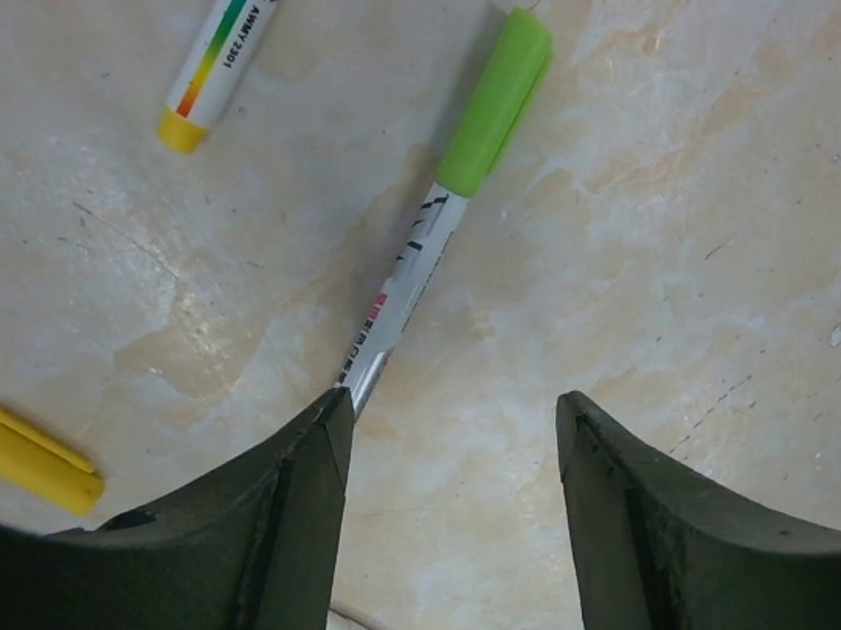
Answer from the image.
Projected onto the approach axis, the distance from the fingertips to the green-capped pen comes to 2.0 inches.
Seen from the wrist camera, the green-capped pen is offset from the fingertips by 0.5 inches right.
